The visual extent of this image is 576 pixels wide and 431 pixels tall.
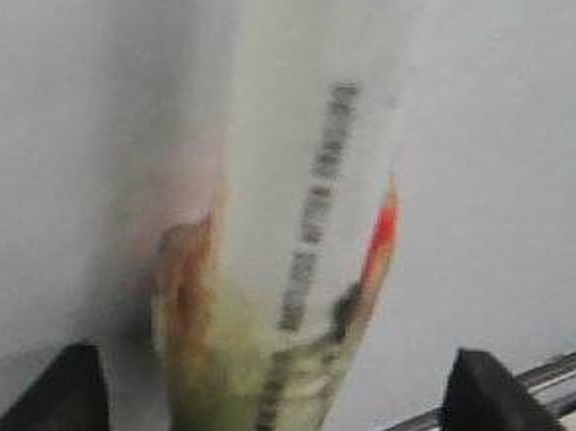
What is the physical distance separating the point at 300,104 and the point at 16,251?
0.153 feet

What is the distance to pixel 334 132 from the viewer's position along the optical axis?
74mm

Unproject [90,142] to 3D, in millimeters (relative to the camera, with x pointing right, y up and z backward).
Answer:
(-20, 7, -98)

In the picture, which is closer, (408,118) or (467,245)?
(408,118)

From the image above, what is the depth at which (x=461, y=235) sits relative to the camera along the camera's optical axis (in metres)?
0.148

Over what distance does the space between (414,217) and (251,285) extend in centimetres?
5.4

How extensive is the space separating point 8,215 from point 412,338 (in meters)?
0.085

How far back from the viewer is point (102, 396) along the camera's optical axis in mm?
107

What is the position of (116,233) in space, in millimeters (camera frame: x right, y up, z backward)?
(-19, -2, -111)

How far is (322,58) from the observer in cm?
6.9

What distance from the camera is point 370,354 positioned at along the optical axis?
16.5 centimetres

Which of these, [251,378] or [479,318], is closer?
[251,378]

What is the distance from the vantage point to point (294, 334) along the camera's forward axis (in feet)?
0.301

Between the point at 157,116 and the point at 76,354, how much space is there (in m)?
0.028

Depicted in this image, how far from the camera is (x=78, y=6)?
0.279 ft

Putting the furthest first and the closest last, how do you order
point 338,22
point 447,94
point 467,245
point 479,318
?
point 479,318 > point 467,245 > point 447,94 > point 338,22

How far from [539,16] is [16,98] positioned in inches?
2.47

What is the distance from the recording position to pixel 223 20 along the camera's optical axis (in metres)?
0.094

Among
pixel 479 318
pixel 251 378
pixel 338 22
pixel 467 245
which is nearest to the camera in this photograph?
pixel 338 22

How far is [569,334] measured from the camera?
0.200 meters

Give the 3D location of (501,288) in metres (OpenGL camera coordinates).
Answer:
(0.036, -0.012, -0.169)

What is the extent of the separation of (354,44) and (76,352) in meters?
0.056
